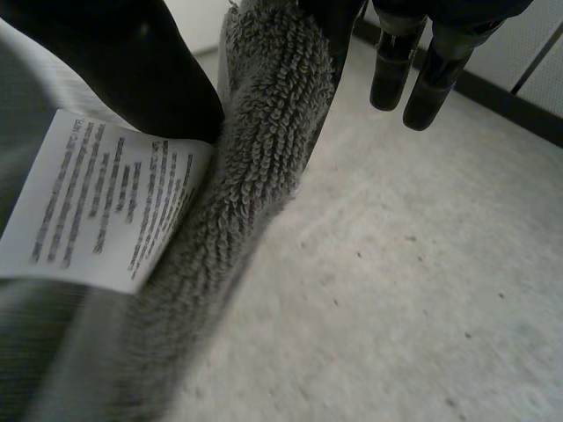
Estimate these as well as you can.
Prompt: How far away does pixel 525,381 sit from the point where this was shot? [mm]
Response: Roughly 572 mm.

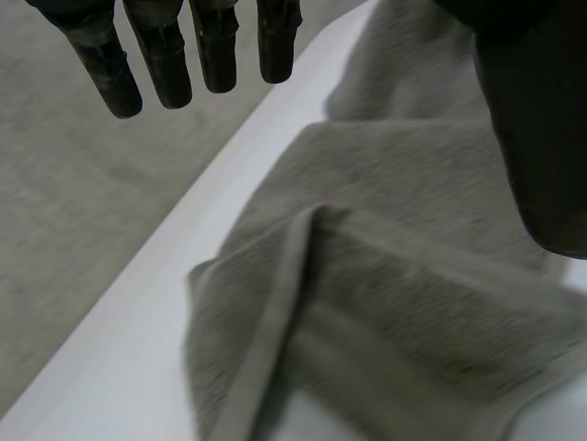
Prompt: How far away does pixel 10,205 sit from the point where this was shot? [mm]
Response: Roughly 568 mm.

